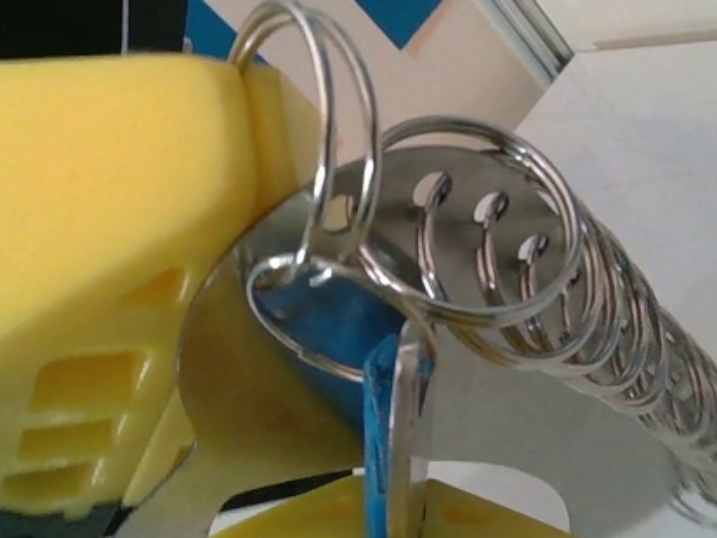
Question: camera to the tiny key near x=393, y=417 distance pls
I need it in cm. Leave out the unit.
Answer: 6.9

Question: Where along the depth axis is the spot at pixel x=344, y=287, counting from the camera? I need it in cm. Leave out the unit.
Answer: 7.4

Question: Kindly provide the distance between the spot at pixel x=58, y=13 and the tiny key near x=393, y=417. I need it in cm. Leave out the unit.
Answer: 11.0

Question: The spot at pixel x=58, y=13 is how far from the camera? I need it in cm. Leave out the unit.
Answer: 13.4

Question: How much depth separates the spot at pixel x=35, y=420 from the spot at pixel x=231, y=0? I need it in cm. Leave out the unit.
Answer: 57.4

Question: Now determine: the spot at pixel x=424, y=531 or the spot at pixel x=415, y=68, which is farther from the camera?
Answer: spot at pixel x=415, y=68

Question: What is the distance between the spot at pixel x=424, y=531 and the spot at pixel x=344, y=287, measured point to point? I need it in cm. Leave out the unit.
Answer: 2.9

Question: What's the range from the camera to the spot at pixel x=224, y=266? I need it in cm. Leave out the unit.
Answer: 6.2

